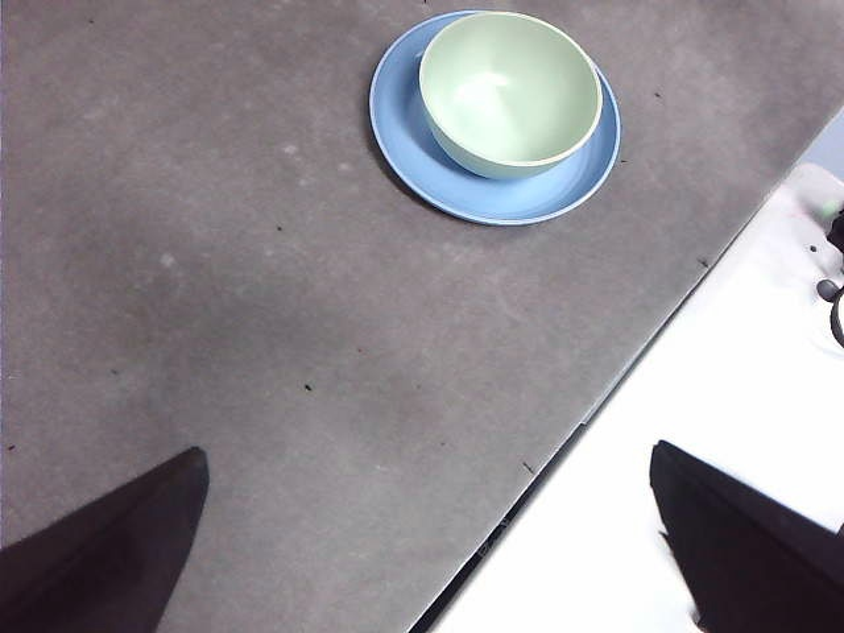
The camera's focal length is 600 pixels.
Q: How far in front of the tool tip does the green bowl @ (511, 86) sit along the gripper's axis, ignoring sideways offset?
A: 42.7 cm or so.
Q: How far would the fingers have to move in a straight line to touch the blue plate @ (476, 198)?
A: Distance is 36.4 cm.
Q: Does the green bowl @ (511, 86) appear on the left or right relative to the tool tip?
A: The green bowl @ (511, 86)? right.
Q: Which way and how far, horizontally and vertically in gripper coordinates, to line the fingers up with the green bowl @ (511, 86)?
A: Shift 6.4 cm to the right and 7.6 cm up.
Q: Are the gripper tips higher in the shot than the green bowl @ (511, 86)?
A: No.
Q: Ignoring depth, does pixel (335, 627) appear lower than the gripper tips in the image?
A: Yes.
